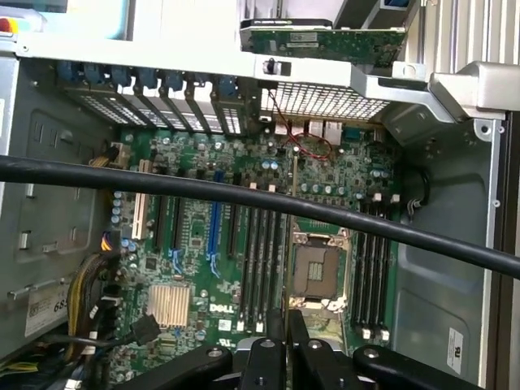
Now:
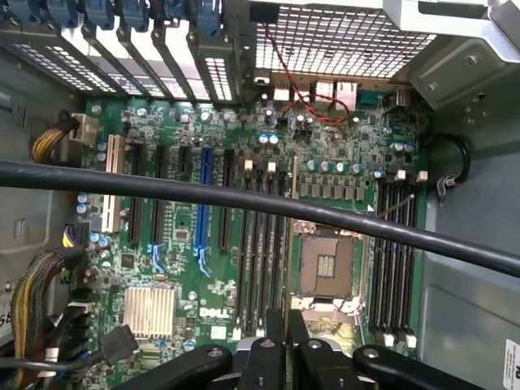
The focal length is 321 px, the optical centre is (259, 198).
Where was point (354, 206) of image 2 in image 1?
hidden
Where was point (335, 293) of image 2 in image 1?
[323, 294]
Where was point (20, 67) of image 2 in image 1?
[80, 109]
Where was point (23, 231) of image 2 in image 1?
[74, 236]
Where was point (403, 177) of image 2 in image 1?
[379, 199]
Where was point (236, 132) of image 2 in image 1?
[244, 158]
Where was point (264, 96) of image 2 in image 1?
[267, 130]
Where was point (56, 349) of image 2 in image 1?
[95, 333]
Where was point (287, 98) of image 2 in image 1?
[285, 133]
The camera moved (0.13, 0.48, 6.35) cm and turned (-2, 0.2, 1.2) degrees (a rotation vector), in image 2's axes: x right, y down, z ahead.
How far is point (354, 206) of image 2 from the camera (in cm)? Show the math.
Match in image 1: hidden, so can't triangulate
Depth by eye ≈ 30.0 cm
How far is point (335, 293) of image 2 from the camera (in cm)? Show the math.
Match in image 1: (323, 294)
Lens distortion: small
With the camera's turn undone = (323, 294) rotated by (2, -0.2, -1.2) degrees = (323, 281)
Shift in x = 323 − 335 = -12 px
Pixels from centre = 323 − 259 = 64 px
Depth = (focal length × move right − pixels from centre × move ahead) ÷ shift = (321 × 0.13 − 64 × 6.35) ÷ (-12) = (41.73 − 406.4) ÷ (-12) = -364.67 ÷ (-12) = 30.4 cm
